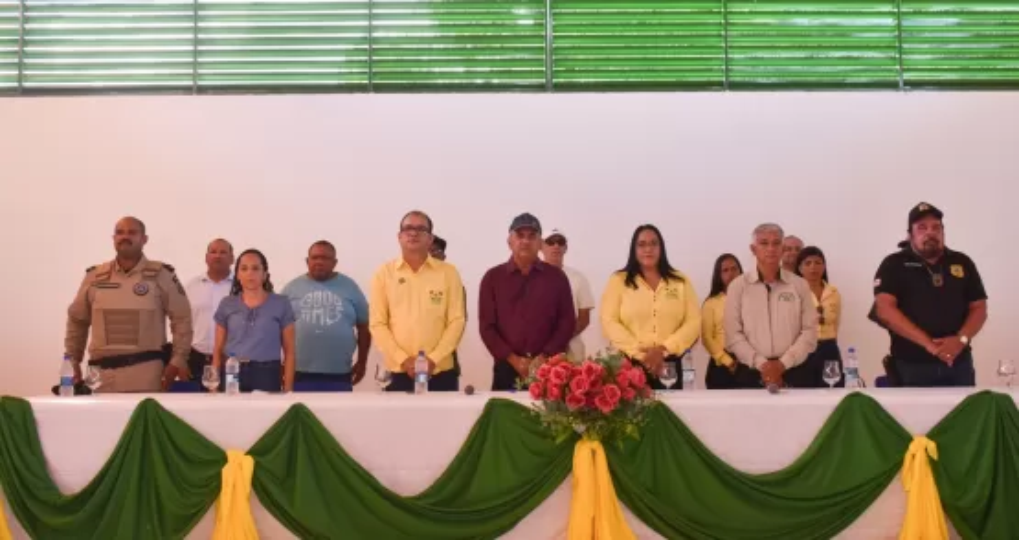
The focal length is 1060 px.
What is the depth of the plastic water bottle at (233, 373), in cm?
437.1
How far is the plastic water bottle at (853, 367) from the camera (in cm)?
451.0
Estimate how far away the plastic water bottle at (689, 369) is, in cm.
471.9
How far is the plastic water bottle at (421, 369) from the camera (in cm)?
435.9
